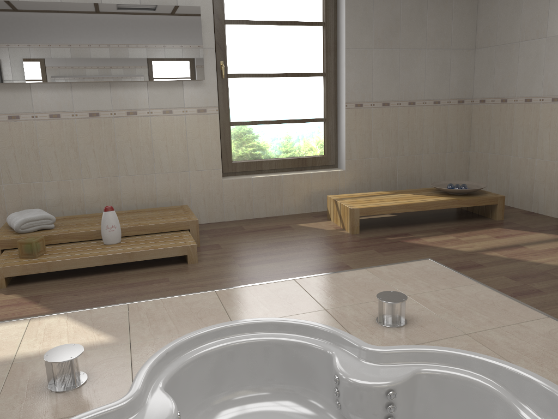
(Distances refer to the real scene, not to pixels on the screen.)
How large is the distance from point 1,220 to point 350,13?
3606 mm

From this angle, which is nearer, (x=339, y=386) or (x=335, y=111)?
(x=339, y=386)

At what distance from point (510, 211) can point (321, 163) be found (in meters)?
1.88

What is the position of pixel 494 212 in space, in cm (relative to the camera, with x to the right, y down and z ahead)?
(193, 3, 434)

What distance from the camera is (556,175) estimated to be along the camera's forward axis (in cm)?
430

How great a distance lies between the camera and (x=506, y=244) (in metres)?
3.62

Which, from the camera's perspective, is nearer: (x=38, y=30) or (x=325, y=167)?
(x=38, y=30)

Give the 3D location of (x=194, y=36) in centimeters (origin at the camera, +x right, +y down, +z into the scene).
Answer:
(-72, -147, 411)

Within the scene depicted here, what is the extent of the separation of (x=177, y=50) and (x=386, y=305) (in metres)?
2.86

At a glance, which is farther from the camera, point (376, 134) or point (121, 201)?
point (376, 134)

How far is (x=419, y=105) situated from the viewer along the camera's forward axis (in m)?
5.02

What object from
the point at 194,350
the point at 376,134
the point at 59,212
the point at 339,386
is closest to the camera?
the point at 339,386

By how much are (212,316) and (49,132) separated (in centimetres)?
242

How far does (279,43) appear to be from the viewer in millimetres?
4622

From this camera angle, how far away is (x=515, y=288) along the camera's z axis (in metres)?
2.78

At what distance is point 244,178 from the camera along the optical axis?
458cm

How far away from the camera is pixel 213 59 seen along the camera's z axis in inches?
168

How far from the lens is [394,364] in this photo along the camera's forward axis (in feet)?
6.91

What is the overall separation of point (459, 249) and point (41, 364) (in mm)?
2771

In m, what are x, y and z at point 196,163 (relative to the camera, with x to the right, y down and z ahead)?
(-0.75, -0.42, 4.41)

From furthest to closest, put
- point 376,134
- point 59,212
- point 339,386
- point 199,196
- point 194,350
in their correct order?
point 376,134 > point 199,196 > point 59,212 > point 194,350 > point 339,386

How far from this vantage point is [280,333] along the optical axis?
242 centimetres

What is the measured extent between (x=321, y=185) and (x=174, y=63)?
1.80m
